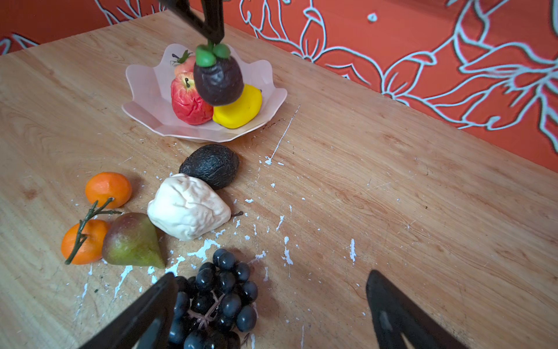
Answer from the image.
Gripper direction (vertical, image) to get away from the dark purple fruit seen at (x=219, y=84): down.
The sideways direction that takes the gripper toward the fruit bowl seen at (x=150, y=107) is left.
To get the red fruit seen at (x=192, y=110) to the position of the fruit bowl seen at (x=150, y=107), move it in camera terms 72 millimetres to the left, 8 millimetres up and 7 millimetres forward.
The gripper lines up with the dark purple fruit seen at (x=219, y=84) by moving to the left.
